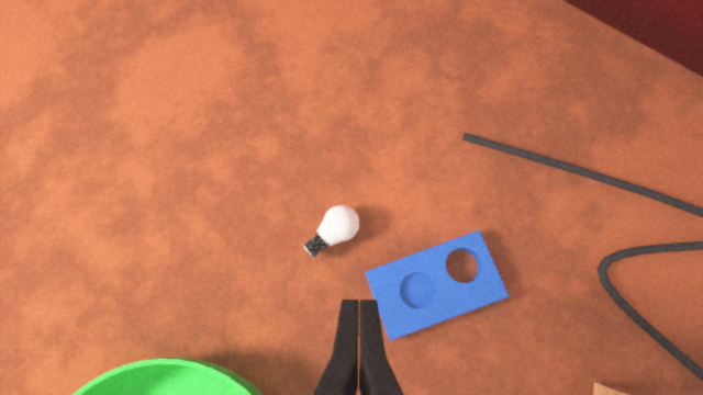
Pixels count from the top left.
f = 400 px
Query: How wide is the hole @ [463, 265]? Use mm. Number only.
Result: 20
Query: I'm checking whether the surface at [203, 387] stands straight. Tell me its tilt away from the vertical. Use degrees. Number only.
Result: 90
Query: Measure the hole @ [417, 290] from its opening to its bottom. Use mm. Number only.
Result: 3
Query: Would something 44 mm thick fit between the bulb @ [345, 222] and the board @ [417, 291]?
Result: no
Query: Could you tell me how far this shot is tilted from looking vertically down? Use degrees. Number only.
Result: 15
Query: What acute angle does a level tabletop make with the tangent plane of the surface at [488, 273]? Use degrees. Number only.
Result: 0
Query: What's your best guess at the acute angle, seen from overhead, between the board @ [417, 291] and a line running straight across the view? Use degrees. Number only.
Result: 20
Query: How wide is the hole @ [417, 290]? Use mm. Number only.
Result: 20
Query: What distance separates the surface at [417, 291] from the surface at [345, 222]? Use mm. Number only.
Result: 57
